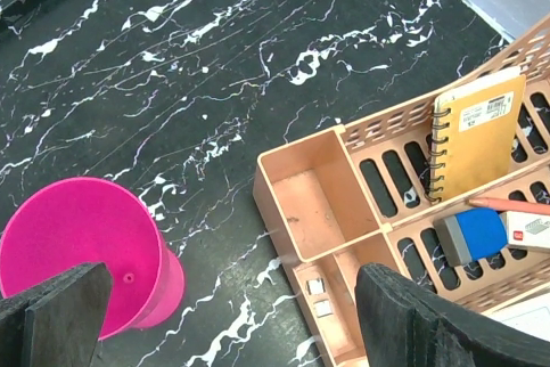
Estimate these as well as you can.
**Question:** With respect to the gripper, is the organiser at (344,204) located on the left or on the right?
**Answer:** right

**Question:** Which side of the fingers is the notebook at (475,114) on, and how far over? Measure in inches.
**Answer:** right by 7.4 in

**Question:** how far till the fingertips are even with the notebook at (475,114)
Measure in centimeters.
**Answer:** 20.3 cm

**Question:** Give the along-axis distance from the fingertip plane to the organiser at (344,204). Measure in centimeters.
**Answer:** 16.0 cm

